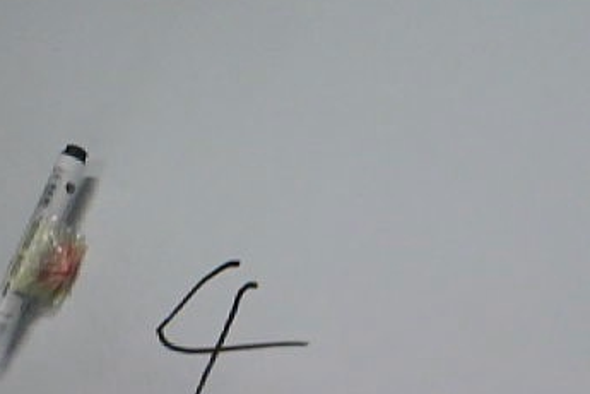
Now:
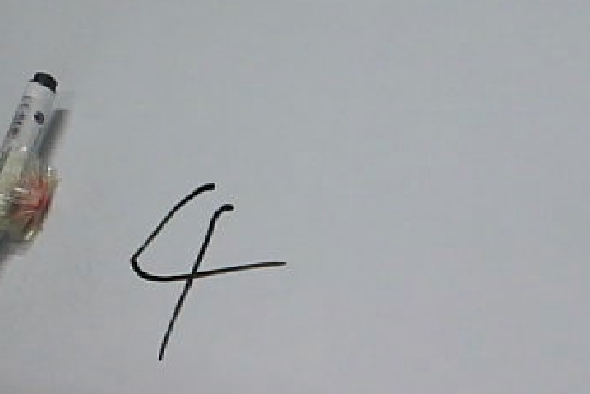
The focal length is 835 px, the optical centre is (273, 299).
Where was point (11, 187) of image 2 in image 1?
[41, 254]
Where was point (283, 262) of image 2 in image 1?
[305, 343]
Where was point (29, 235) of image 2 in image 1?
[58, 300]
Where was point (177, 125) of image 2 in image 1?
[202, 200]
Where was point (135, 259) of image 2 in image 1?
[162, 329]
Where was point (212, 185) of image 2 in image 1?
[237, 262]
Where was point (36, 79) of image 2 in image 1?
[67, 151]
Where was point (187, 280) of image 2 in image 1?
[212, 353]
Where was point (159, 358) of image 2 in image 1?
out of view
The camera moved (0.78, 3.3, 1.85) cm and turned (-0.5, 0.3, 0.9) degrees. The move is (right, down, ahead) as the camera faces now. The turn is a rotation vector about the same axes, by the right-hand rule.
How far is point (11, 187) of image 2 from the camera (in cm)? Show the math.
Match in image 1: (41, 254)
Lens distortion: small
Corrected for the turn = (41, 254) rotated by (0.5, -0.3, -0.9) degrees = (35, 250)
Disparity in y = 250 − 187 = 63 px
Pixels from centre = 250 − 299 = -49 px
Depth = (focal length × move down − pixels from centre × move ahead) ÷ disparity = (835 × 3.3 − (-49) × 1.85) ÷ 63 = (2755.5 − (-90.65)) ÷ 63 = 2846.15 ÷ 63 = 45.2 cm
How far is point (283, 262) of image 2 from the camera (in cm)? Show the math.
Match in image 1: (305, 343)
Lens distortion: small
Corrected for the turn = (305, 343) rotated by (0.5, -0.3, -0.9) degrees = (301, 335)
Disparity in y = 335 − 262 = 73 px
Pixels from centre = 335 − 299 = 36 px
Depth = (focal length × move down − pixels from centre × move ahead) ÷ disparity = (835 × 3.3 − 36 × 1.85) ÷ 73 = (2755.5 − 66.6) ÷ 73 = 2688.9 ÷ 73 = 36.8 cm
